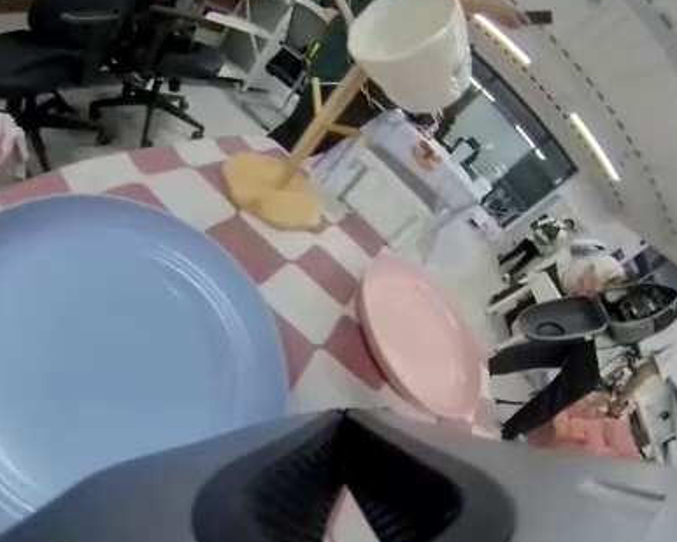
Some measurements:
Along the viewing direction, how far away is pixel 458,278? 2.81 m
Along the viewing direction, how far away is pixel 265,81? 2.36 m
Along the viewing direction, how far away is pixel 465,81? 0.21 m
Along the viewing direction, how far away is pixel 288,76? 1.78 m
Along the viewing direction, how far away is pixel 241,271? 0.21 m
